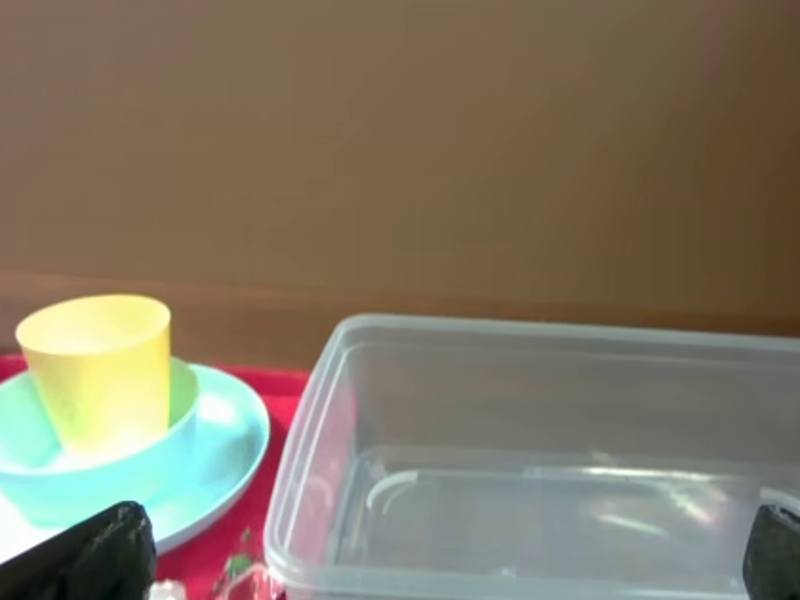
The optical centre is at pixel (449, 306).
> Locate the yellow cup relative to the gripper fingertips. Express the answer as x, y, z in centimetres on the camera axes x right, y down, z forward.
(-19.5, -1.7, 24.2)
